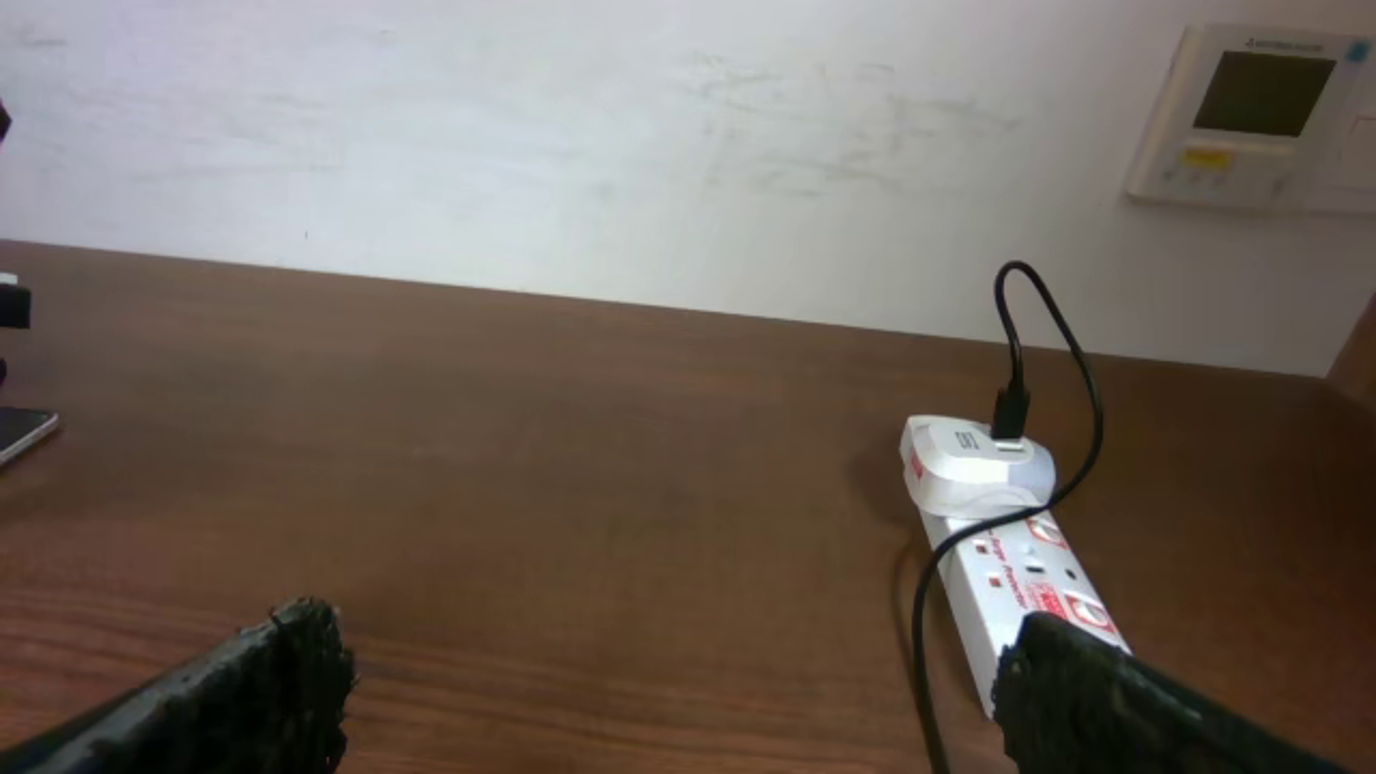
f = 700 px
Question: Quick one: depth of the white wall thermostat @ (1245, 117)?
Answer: 515 millimeters

